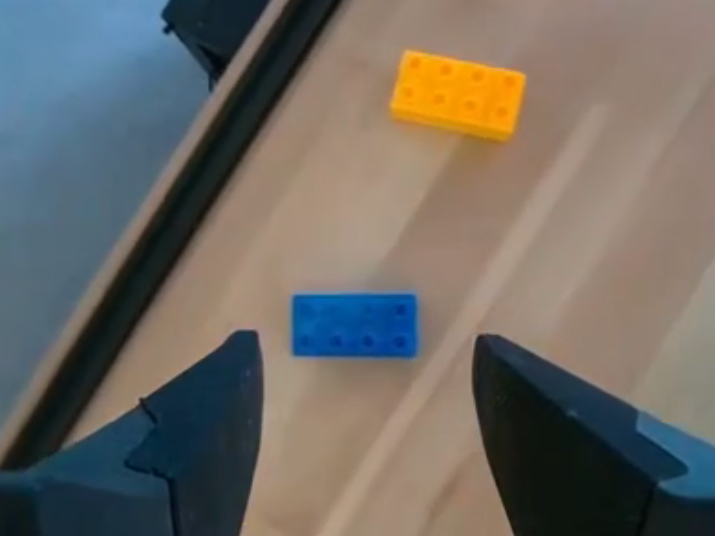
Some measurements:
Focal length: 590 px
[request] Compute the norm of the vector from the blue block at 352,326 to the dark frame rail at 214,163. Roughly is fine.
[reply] That's roughly 118 mm.
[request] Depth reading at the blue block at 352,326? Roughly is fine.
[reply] It's 305 mm away.
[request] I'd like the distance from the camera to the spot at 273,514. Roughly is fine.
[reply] 317 mm or so.
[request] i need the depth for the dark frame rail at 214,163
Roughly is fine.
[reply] About 324 mm.
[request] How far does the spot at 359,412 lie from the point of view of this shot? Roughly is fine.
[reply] The camera is 319 mm from the spot at 359,412.
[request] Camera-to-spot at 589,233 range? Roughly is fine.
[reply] Roughly 320 mm from the viewpoint.
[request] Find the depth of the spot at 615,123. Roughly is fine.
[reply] I'd estimate 324 mm.
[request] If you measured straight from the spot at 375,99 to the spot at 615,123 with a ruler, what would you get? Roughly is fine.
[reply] ~129 mm
